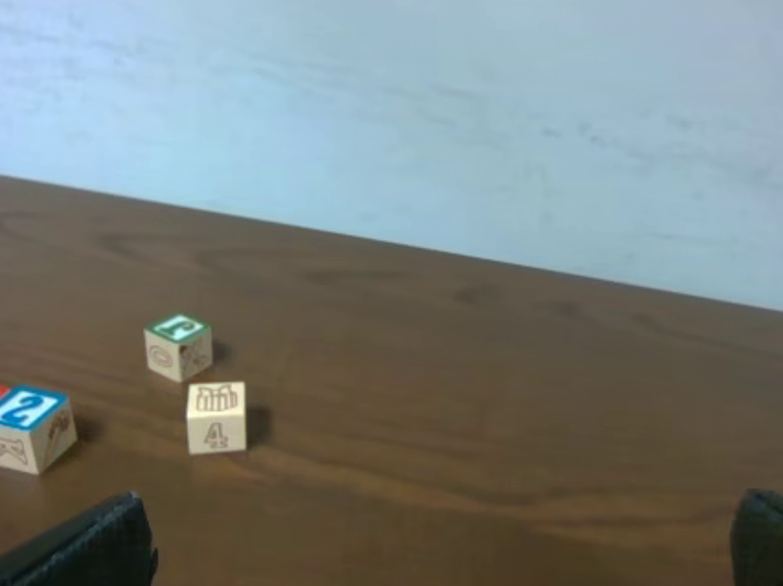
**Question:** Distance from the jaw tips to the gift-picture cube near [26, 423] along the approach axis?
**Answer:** 17.1 cm

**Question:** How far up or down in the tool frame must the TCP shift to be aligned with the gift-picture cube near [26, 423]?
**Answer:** Down 9.7 cm

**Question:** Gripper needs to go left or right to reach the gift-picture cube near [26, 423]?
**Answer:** Left

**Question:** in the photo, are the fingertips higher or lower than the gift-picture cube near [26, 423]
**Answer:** Lower

